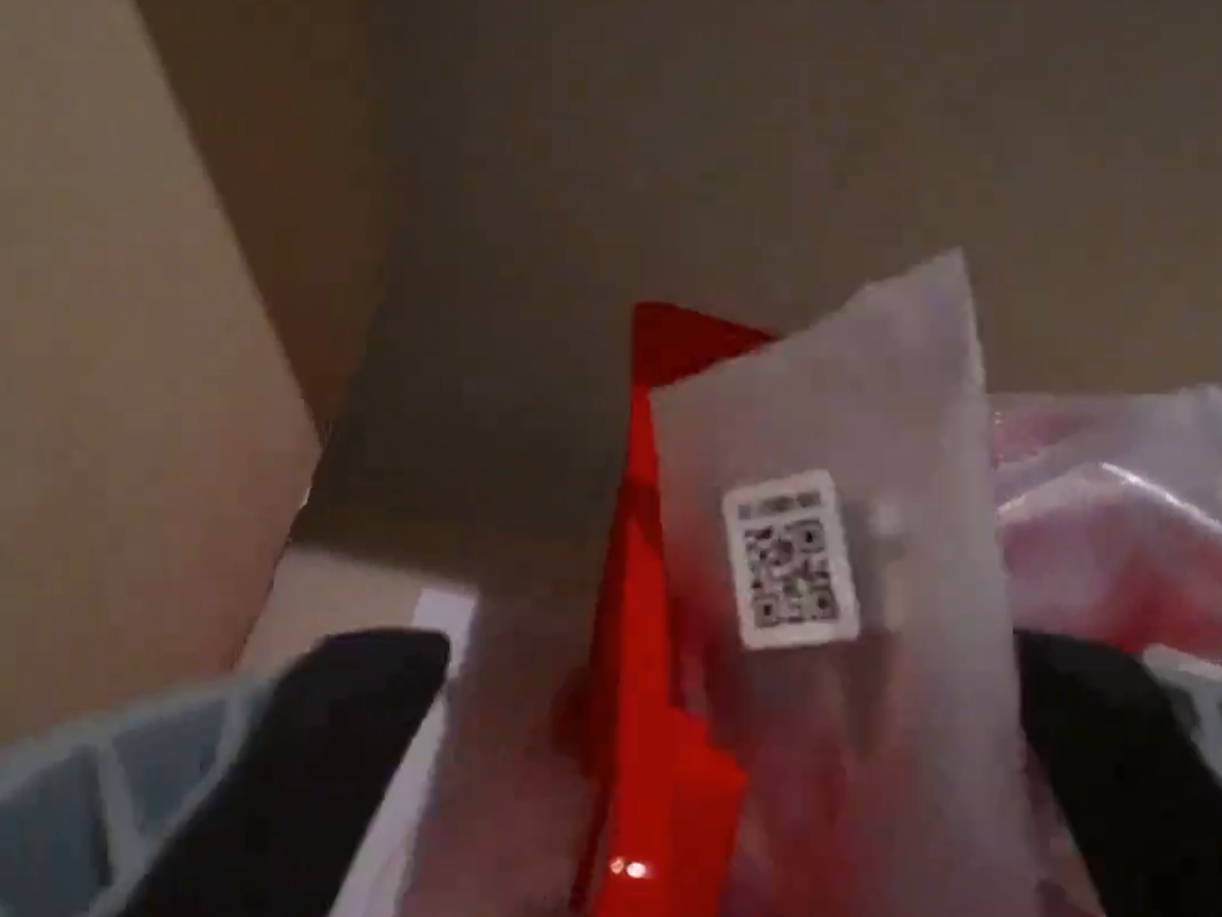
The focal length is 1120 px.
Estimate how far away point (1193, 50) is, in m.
0.347
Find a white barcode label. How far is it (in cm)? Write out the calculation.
Location: (782, 528)
Edges: (779, 480), (802, 644)
Size in pixels = sqrt((802 - 779)**2 + (644 - 480)**2) = 166 px
True size ~ 1.6 cm
Distance = focal length * true size / size in pixels = 1120 * 1.6 / 166 = 10.8 cm
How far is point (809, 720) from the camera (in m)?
0.101
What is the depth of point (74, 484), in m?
0.104
